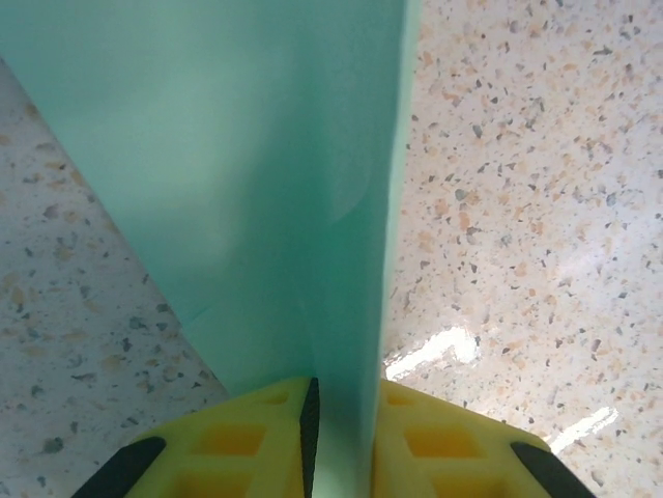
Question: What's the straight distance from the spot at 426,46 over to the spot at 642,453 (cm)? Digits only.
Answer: 13.3

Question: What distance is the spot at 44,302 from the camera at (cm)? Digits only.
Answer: 8.0

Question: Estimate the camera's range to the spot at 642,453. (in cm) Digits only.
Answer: 12.0

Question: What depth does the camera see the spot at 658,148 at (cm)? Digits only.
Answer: 11.1

